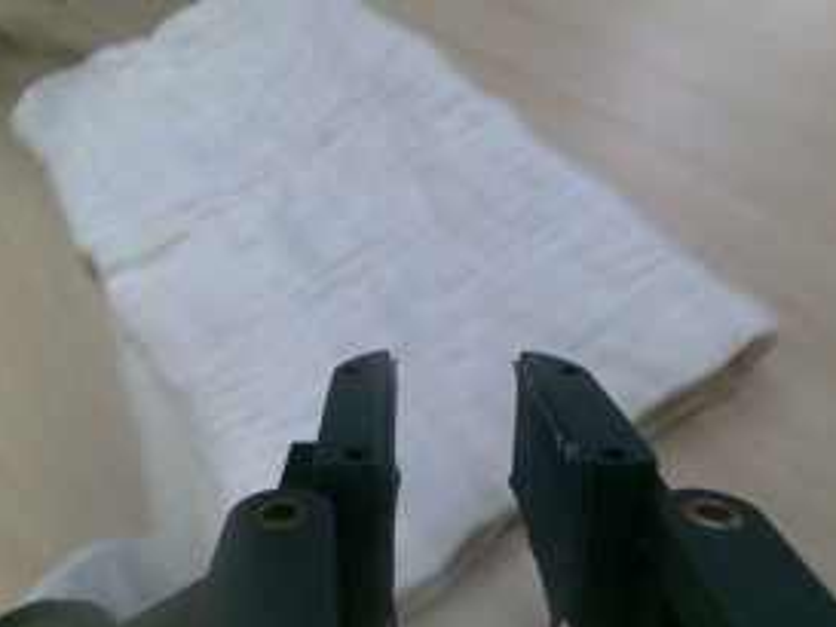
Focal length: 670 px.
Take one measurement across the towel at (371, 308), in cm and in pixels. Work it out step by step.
True size ≈ 18.4 cm
Edge pixels: (111, 308), (764, 308)
Size in the image = 764 − 111 = 653 px
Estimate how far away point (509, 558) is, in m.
0.14
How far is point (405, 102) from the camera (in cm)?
24.1
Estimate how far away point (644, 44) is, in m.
0.24
